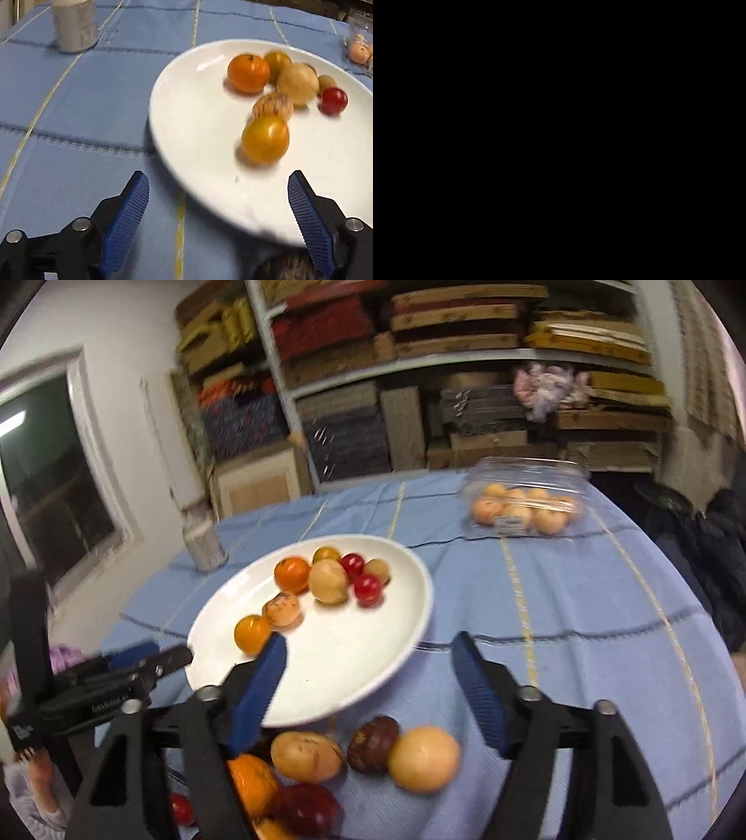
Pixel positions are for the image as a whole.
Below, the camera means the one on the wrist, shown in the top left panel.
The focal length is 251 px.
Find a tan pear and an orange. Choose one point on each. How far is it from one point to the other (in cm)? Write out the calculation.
Tan pear: pixel (298, 84), depth ≈ 24.1 cm
Orange: pixel (265, 138), depth ≈ 18.3 cm
Difference in the image plane ≈ 6.5 cm
Depth difference = 24.1 − 18.3 = 5.8 cm
Total distance = √(difference in the image plane² + depth difference²) = √(6.5² + 5.8²) = 8.7 cm
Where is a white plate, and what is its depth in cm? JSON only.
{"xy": [352, 171], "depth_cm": 21.1}
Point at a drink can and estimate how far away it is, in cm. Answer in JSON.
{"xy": [74, 23], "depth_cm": 27.3}
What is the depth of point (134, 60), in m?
0.307
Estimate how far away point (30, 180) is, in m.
0.159
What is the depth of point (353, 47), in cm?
40.5
